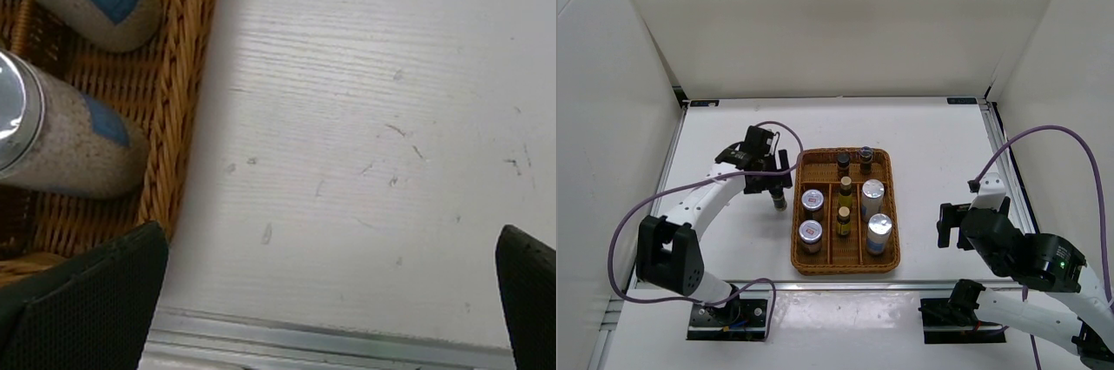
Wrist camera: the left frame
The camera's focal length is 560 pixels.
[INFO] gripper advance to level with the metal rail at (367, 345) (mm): 66
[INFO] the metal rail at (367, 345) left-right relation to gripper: right
